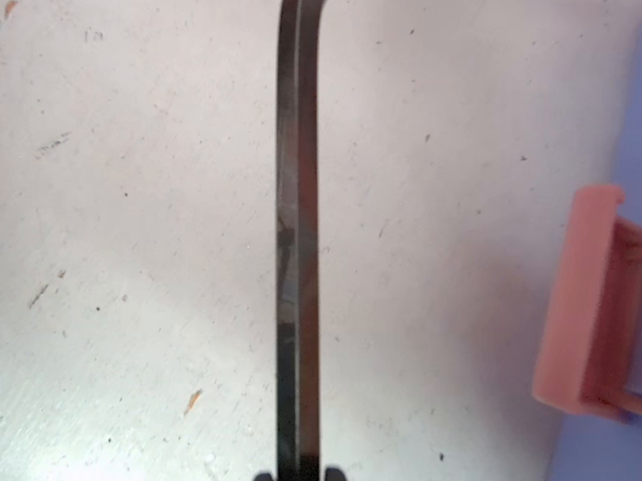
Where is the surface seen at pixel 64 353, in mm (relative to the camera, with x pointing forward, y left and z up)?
(193, 94, -38)

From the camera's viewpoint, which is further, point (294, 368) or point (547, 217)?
point (547, 217)

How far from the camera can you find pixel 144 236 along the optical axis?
197 mm

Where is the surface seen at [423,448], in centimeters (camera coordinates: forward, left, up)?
(19.2, -3.5, -6.7)

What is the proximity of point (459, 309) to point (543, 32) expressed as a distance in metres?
0.106

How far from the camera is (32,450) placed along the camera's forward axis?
0.623 feet

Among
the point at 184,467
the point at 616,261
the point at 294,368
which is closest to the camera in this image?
the point at 294,368

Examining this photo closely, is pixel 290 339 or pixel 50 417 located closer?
pixel 290 339

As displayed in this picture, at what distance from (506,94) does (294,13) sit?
13.5cm

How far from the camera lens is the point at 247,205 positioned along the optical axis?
0.651 feet

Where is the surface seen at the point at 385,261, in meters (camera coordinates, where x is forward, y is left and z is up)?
(0.198, -0.022, -0.007)

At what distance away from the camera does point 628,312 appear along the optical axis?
0.136 meters

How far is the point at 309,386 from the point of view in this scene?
9.4cm

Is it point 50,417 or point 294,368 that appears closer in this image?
point 294,368

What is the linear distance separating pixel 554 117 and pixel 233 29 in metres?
0.128

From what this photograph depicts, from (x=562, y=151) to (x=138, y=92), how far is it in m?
0.163

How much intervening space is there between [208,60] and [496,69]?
0.368 ft

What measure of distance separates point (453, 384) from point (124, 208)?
0.135m

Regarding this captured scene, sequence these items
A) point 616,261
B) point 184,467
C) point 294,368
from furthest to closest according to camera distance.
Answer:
point 184,467 → point 616,261 → point 294,368

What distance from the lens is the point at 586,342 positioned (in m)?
0.120

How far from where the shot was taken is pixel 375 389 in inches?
7.62

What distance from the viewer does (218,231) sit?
0.648 feet

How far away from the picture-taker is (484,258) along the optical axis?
0.198 meters
